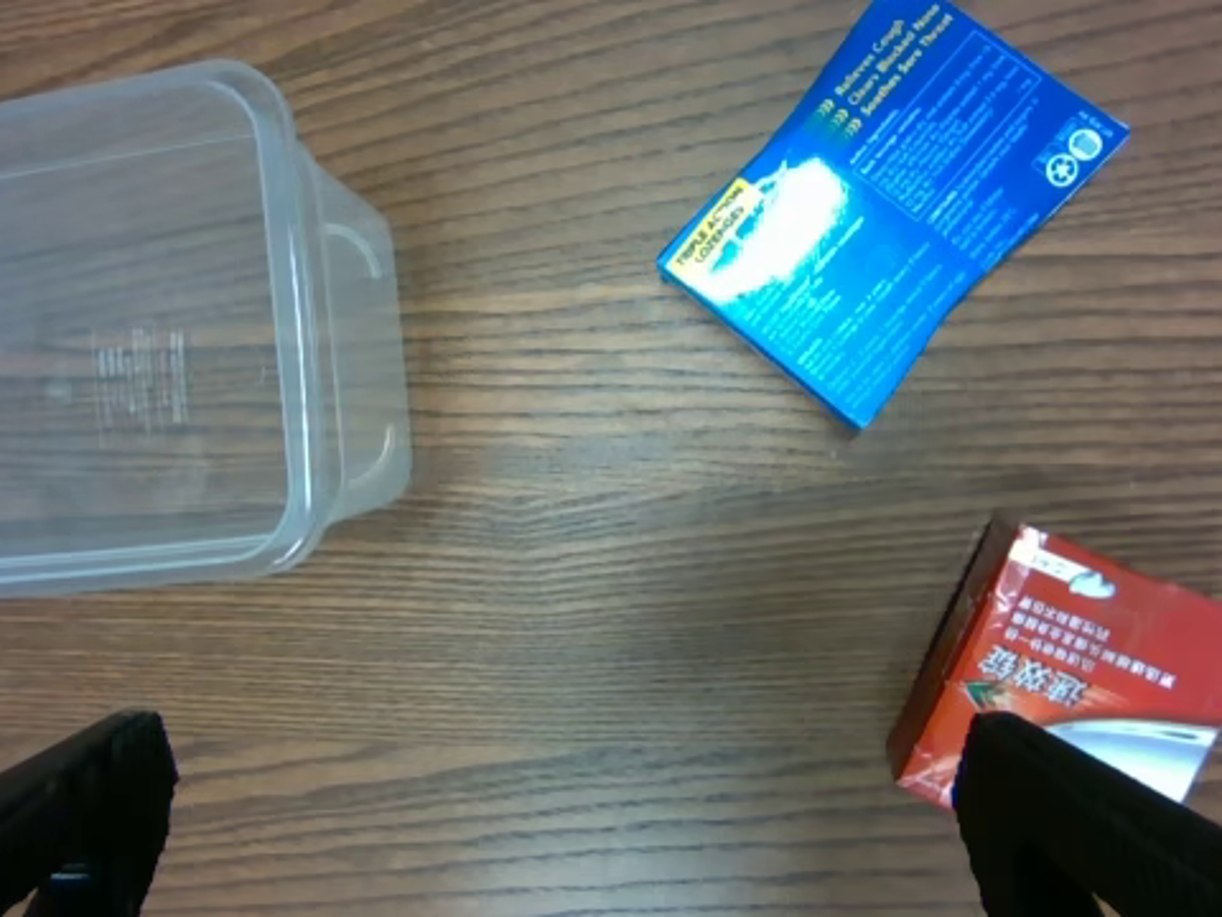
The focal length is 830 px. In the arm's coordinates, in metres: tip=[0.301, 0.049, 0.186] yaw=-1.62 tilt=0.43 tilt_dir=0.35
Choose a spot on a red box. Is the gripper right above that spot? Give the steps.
Red box: pixel (1078, 645)
Where the gripper would land: (656, 539)
Error right in the image ≈ 0.120 m
Error up in the image ≈ -0.021 m
Image right, in the arm's axes = (cos(yaw), sin(yaw)) = (cos(-1.62), sin(-1.62)) = (-0.049, -0.999)
Image up, in the arm's axes = (-sin(yaw), cos(yaw)) = (0.999, -0.049)
Move = error right · image right + error up · image up = 0.120 · (-0.049, -0.999) + (-0.021) · (0.999, -0.049) = (-0.027, -0.119) m
Target = tip + move = (0.301, 0.049) + (-0.027, -0.119) = (0.274, -0.070) m
Distance to move = √((-0.027)² + (-0.119)²) = 0.122 m
Lined up (within 0.02 m)? 0.122 ≥ 0.02, so no
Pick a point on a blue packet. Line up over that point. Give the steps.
Blue packet: pixel (935, 149)
Where the gripper would land: (656, 539)
Error right in the image ≈ 0.082 m
Error up in the image ≈ 0.120 m
Image right, in the arm's axes = (cos(yaw), sin(yaw)) = (cos(-1.62), sin(-1.62)) = (-0.049, -0.999)
Image up, in the arm's axes = (-sin(yaw), cos(yaw)) = (0.999, -0.049)
Move = error right · image right + error up · image up = 0.082 · (-0.049, -0.999) + 0.120 · (0.999, -0.049) = (0.116, -0.088) m
Target = tip + move = (0.301, 0.049) + (0.116, -0.088) = (0.417, -0.039) m
Distance to move = √(0.116² + (-0.088)²) = 0.146 m
Lined up before the move (within 0.02 m)? 0.146 ≥ 0.02, so no
